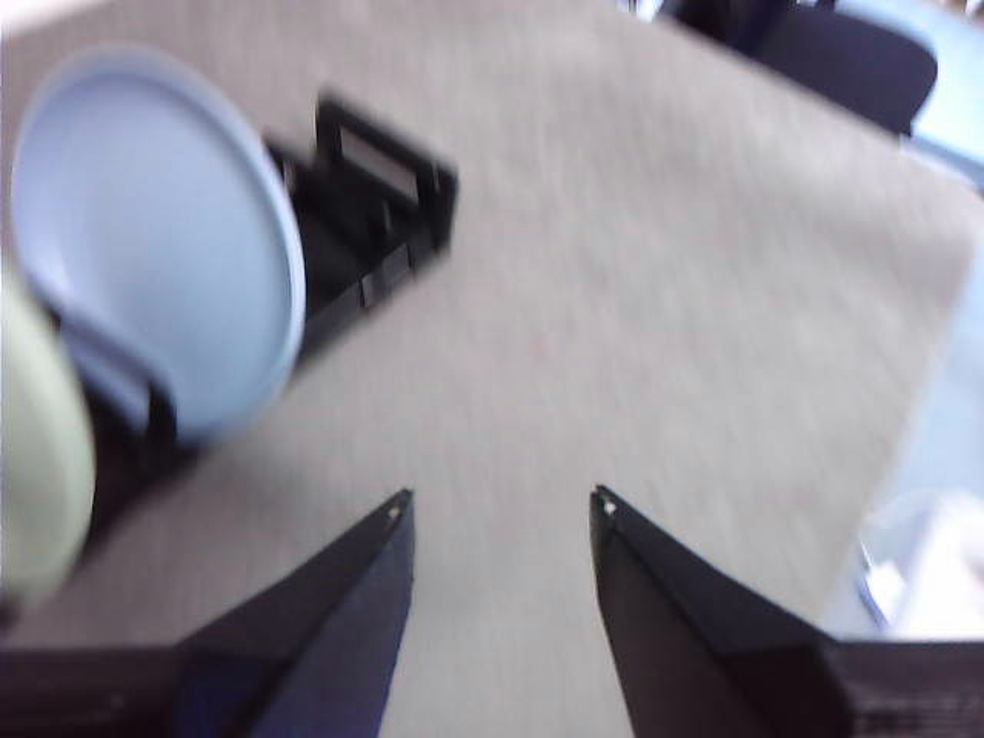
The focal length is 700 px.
<question>The green plate at pixel column 34, row 446 is on the left or the right of the end effector?</question>
<answer>left</answer>
<question>What advance is still needed to bring the fingertips level with the green plate at pixel column 34, row 446? A rough figure will do.</question>
<answer>160 mm</answer>
